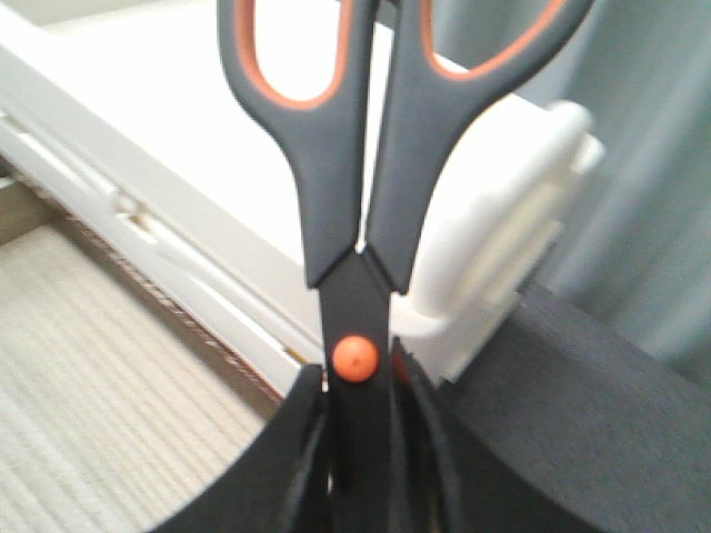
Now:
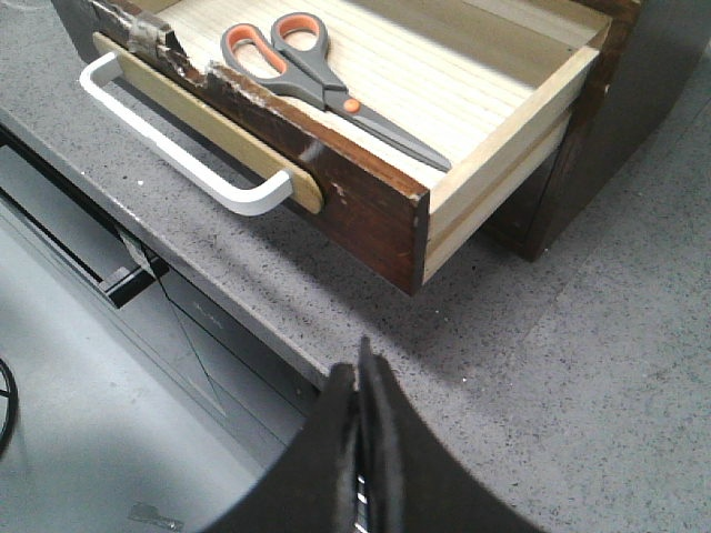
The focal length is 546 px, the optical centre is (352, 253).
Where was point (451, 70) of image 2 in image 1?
[208, 415]
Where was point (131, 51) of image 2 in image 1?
out of view
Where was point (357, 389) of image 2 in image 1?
on the gripper
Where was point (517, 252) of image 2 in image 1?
out of view
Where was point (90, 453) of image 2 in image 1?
out of view
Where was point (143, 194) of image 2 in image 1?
out of view
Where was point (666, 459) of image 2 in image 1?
out of view
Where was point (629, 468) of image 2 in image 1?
out of view
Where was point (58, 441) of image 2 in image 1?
out of view
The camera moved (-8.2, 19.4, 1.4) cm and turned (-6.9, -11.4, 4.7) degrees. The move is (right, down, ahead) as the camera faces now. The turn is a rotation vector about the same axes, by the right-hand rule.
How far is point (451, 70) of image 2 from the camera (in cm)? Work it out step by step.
Same point in image 1: (208, 415)
Lens distortion: small
With the camera's turn undone = (208, 415) rotated by (6.9, 11.4, -4.7) degrees = (332, 348)
Shift in y = 348 - 70 = 278 px
Pixels from centre = 348 - 253 = 95 px
Depth = (focal length * move down - pixels from centre * move ahead) / shift = (546 * 19.4 - 95 * 1.4) / 278 = (10592.4 - 133) / 278 = 10459.4 / 278 = 37.6 cm
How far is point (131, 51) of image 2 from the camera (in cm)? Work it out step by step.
Same point in image 1: out of view, so can't triangulate
Depth ~ 32.1 cm
